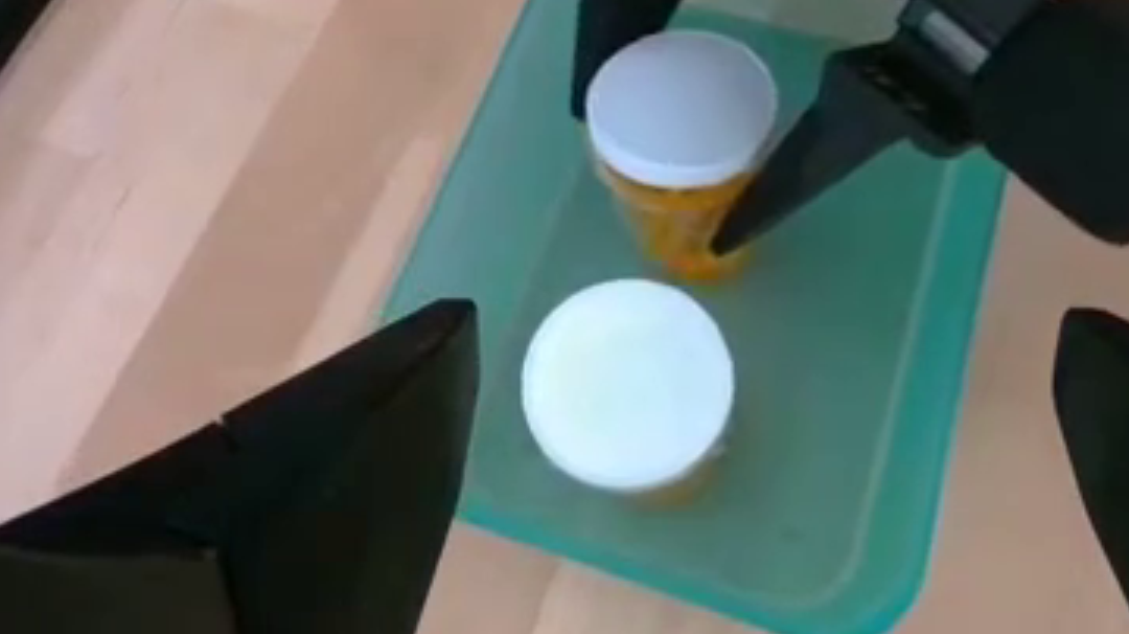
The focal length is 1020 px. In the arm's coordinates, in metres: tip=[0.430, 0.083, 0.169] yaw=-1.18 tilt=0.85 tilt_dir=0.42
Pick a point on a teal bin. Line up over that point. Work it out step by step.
Teal bin: at (798, 547)
Going straight down, the gripper lands at: (748, 581)
Gap right in the image: about 0.013 m
Gap up in the image: about 0.009 m
Image right, in the arm's axes = (cos(yaw), sin(yaw)) = (cos(-1.18), sin(-1.18)) = (0.381, -0.925)
Image up, in the arm's axes = (-sin(yaw), cos(yaw)) = (0.925, 0.381)
Move = gap right * image right + gap up * image up = 0.013 * (0.381, -0.925) + 0.009 * (0.925, 0.381) = (0.013, -0.009) m
Target = tip + move = (0.430, 0.083) + (0.013, -0.009) = (0.443, 0.074) m
Distance to move = sqrt(0.013^2 + (-0.009)^2) = 0.016 m
Lined up to begin with (within 0.02 m)? 0.016 < 0.02, so yes
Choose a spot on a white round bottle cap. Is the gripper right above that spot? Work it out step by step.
White round bottle cap: at (628, 359)
Going straight down, the gripper lands at: (748, 581)
Gap right in the image: about -0.025 m
Gap up in the image: about 0.036 m
Image right, in the arm's axes = (cos(yaw), sin(yaw)) = (cos(-1.18), sin(-1.18)) = (0.381, -0.925)
Image up, in the arm's axes = (-sin(yaw), cos(yaw)) = (0.925, 0.381)
Move = gap right * image right + gap up * image up = -0.025 * (0.381, -0.925) + 0.036 * (0.925, 0.381) = (0.024, 0.037) m
Target = tip + move = (0.430, 0.083) + (0.024, 0.037) = (0.454, 0.120) m
Distance to move = sqrt(0.024^2 + 0.037^2) = 0.044 m
Lined up (within 0.02 m)? 0.044 >= 0.02, so no
